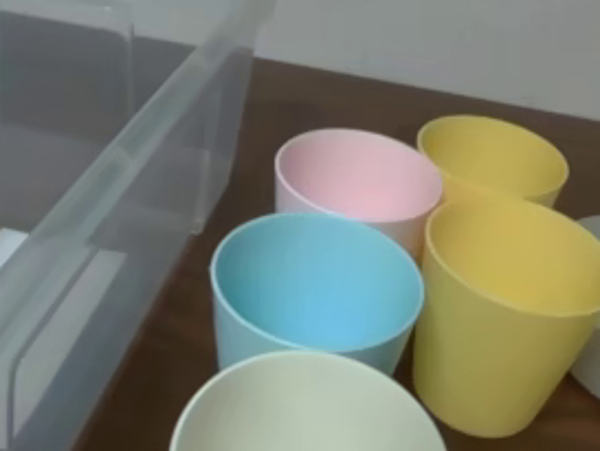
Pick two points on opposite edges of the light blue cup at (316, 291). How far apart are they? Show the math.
Actual size ≈ 7.6 cm
Opposite edges: (213, 289), (422, 295)
Size in pixels = √((422 - 213)² + (295 - 289)²) = 209 px
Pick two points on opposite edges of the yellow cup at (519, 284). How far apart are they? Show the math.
Actual size ≈ 9.9 cm
Opposite edges: (505, 434), (527, 202)
Size in pixels = √((527 - 505)² + (434 - 202)²) = 233 px
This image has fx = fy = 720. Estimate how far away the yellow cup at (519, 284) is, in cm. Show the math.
Depth = focal length · actual size / size in pixels = 720 · 9.9 / 233 = 30.6 cm
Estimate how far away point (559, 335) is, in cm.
26.2
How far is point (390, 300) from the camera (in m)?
0.276
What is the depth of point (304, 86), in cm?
59.1
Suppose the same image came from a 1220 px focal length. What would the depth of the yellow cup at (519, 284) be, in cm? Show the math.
Depth = focal length · actual size / size in pixels = 1220 · 9.9 / 233 = 51.8 cm
